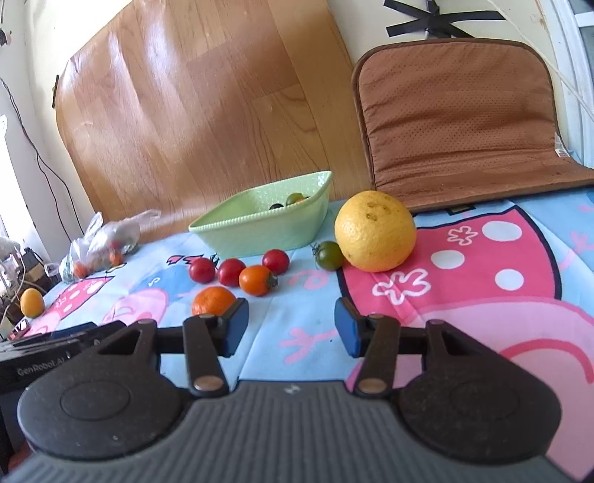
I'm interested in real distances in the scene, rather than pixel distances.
The Euclidean distance from pixel (349,180) to pixel (325,69) measures 19 cm.
Pixel (179,55) appears at a camera distance of 40 cm.
In camera coordinates, pixel (325,69) has a depth of 37 cm.
Of pixel (419,255) and pixel (69,274), the shallower in depth is pixel (419,255).
The range from the camera to pixel (349,180) is 46 cm.
The scene depth at pixel (353,97) is 39 cm.
From the viewpoint of this photo, pixel (240,121) is 45 cm away.
